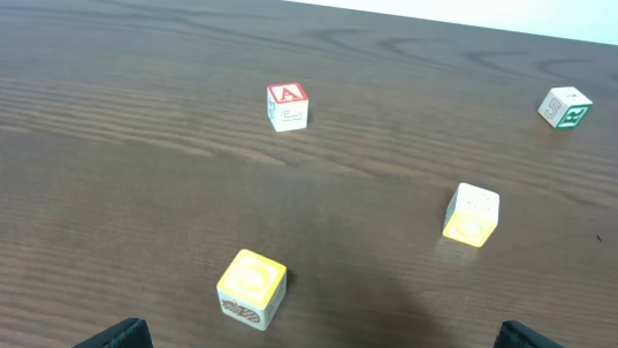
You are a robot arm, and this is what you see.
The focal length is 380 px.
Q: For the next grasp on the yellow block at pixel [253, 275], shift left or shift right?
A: Going by the photo, left.
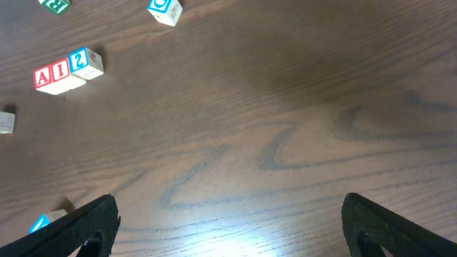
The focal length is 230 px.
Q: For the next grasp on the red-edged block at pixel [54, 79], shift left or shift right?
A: Going by the photo, left.
